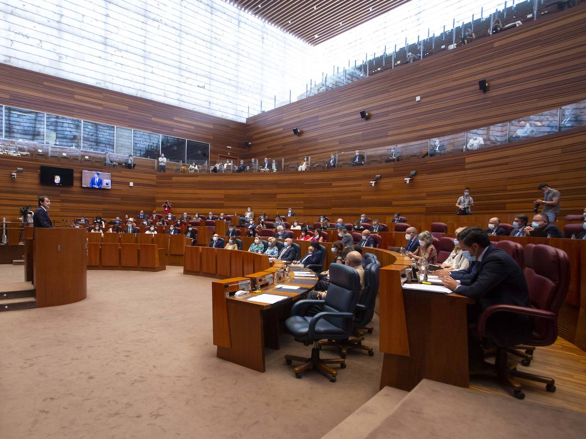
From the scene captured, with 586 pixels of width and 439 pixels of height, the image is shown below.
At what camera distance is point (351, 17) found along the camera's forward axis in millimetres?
16487

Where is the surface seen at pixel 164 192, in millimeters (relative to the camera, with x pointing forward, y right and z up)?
(14764, -5755, 1210)

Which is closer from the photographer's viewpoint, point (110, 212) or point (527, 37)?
point (527, 37)

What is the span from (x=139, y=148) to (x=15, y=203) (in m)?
5.31

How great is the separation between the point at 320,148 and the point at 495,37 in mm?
6962

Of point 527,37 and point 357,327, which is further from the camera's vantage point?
point 527,37

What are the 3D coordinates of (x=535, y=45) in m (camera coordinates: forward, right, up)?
(8.91, 6.20, 4.46)

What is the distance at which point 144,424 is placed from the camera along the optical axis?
7.15 ft

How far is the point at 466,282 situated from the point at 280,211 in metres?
11.0

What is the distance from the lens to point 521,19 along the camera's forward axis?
9.50 metres

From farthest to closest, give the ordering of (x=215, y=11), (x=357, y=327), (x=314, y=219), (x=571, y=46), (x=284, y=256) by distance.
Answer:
1. (x=215, y=11)
2. (x=314, y=219)
3. (x=571, y=46)
4. (x=284, y=256)
5. (x=357, y=327)

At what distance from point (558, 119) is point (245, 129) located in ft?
47.3

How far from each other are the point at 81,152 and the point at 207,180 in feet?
16.2

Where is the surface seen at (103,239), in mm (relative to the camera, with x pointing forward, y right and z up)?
(9017, -5217, -561)

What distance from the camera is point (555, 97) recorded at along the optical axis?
8.60 m

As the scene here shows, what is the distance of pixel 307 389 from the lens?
8.97 feet

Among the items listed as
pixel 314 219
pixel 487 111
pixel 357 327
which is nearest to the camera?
pixel 357 327

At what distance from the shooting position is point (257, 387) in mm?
2747

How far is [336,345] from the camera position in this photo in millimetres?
3669

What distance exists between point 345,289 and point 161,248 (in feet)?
24.2

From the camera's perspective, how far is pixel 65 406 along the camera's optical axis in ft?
7.79

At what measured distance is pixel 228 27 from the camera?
17986mm

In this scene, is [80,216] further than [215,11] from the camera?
No
